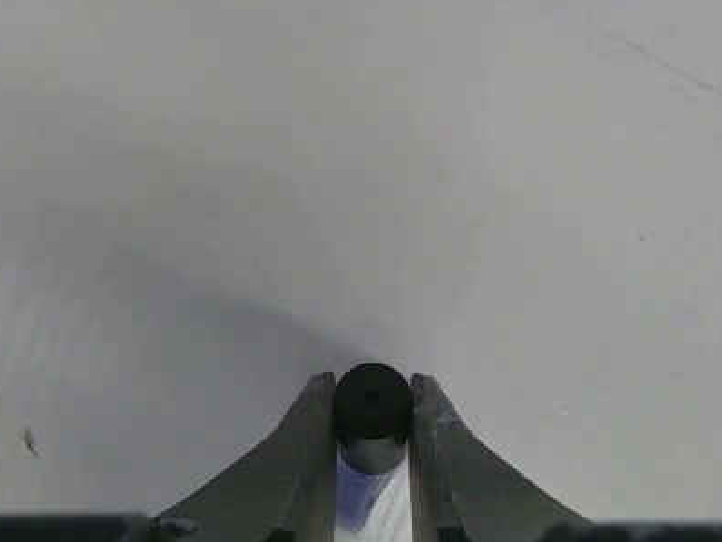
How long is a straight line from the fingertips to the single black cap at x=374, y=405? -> 1.9 cm
